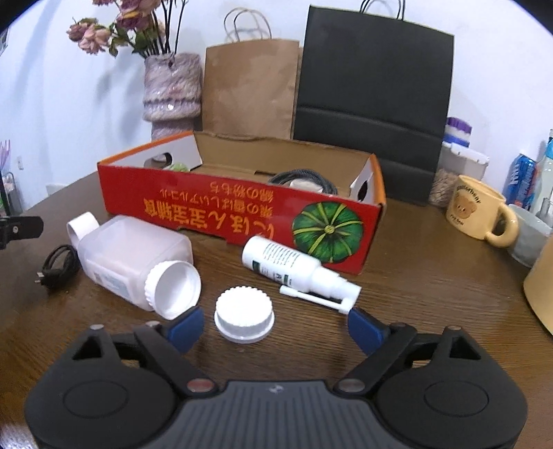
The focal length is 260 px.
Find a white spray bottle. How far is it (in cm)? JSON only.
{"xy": [294, 265], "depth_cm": 19.2}
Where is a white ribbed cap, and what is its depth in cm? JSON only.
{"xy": [243, 319], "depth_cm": 16.1}
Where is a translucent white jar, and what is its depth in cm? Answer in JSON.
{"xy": [131, 255], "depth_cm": 16.6}
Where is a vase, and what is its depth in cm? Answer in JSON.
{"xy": [173, 89], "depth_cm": 40.7}
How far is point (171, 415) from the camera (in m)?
0.043
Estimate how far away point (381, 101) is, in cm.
34.0
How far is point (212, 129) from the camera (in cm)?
49.4
